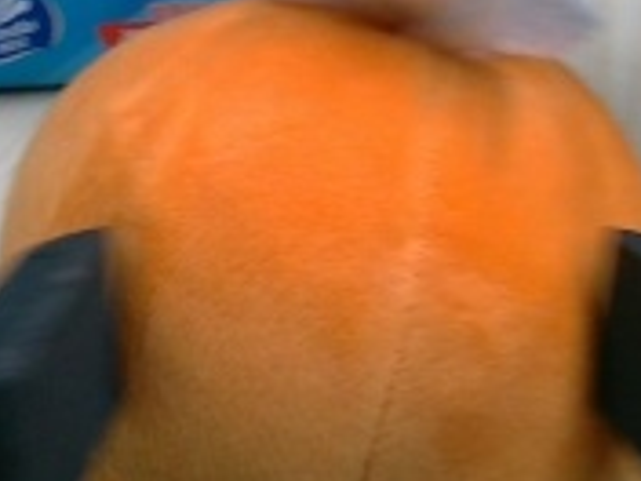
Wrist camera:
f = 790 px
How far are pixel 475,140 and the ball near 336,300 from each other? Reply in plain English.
Approximately 29 millimeters.
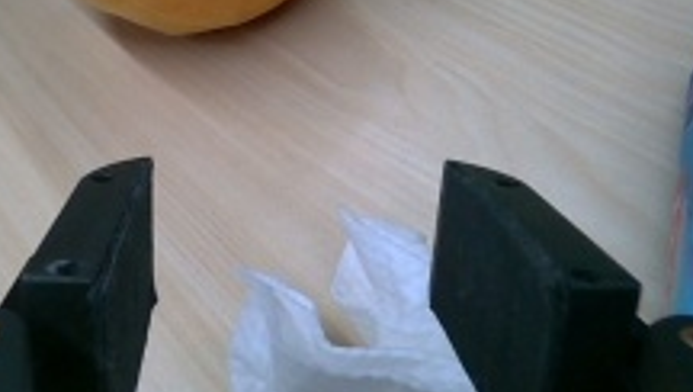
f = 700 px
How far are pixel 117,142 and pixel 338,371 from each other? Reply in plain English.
Approximately 130 millimeters.
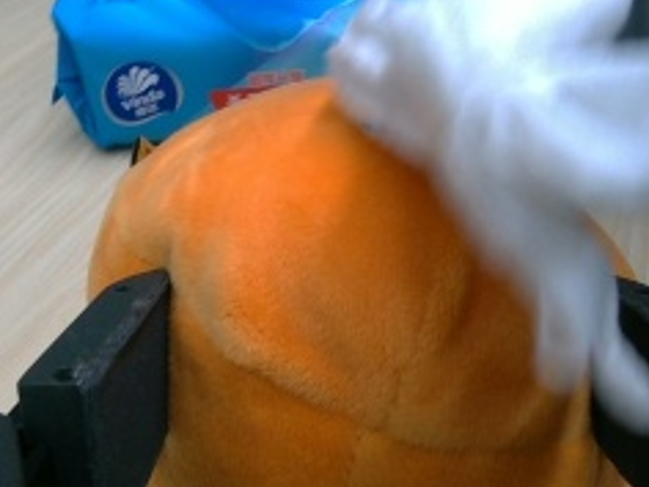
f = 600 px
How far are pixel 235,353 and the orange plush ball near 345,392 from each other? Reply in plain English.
Approximately 15 millimeters.
